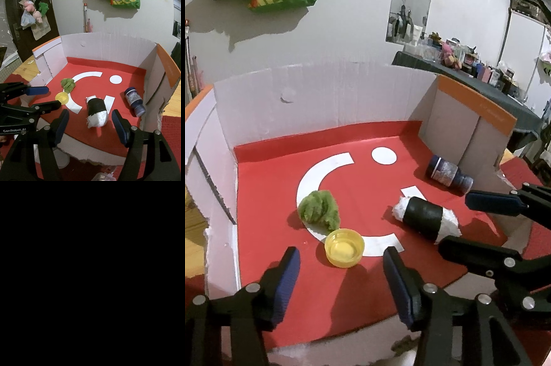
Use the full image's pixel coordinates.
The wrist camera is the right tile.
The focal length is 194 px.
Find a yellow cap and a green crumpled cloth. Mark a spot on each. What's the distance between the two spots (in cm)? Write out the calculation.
Yellow cap: at (343, 247), depth ≈ 14.8 cm
Green crumpled cloth: at (320, 208), depth ≈ 15.4 cm
Offset in the image plane ≈ 3.6 cm
Depth offset = 15.4 - 14.8 = 0.6 cm
Distance = √(offset in the image plane² + depth offset²) = √(3.6² + 0.6²) = 3.6 cm
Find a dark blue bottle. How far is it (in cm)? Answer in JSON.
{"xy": [448, 173], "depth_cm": 19.4}
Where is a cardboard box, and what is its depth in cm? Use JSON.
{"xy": [334, 102], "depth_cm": 20.3}
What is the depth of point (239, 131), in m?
0.18
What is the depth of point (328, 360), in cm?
7.8
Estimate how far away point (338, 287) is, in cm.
13.4
